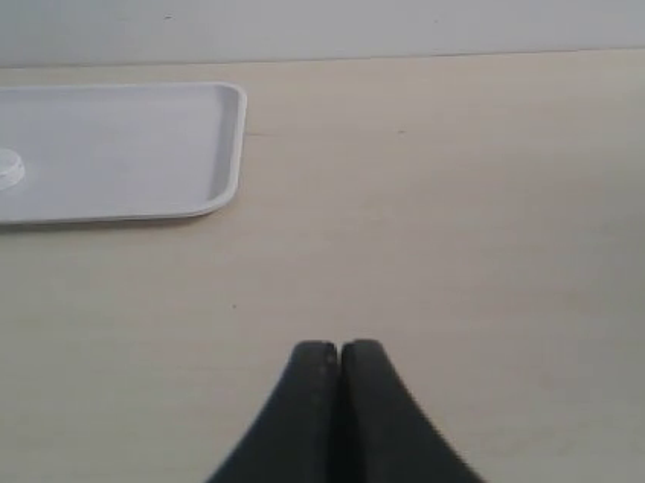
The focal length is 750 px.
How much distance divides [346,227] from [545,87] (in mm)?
263

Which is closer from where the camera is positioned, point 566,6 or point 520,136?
point 520,136

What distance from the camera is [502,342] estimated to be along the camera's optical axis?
15.12 inches

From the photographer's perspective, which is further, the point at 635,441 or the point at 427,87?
the point at 427,87

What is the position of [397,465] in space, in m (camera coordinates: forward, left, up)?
(0.083, -0.008, -0.024)

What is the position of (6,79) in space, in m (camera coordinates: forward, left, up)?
(0.666, 0.280, 0.144)

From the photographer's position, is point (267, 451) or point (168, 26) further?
point (168, 26)

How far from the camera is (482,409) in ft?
1.148

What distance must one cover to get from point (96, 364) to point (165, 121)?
257 mm

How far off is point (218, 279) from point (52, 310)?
0.292ft

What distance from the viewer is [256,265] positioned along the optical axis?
437 mm

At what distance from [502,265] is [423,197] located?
8.1cm

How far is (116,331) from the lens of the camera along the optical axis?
1.303ft

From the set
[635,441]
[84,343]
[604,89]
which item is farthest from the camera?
[604,89]

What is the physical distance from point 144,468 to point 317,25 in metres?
0.455

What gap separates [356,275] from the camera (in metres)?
0.428

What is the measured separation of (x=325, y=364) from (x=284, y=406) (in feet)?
0.042

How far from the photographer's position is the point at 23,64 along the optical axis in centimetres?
68.7

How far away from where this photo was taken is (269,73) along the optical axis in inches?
26.00

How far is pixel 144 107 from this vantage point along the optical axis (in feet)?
1.980

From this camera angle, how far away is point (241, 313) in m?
0.406

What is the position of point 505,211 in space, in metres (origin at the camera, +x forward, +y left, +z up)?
(0.476, -0.116, 0.019)

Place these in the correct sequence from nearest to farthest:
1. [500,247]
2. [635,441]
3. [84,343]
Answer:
1. [635,441]
2. [84,343]
3. [500,247]
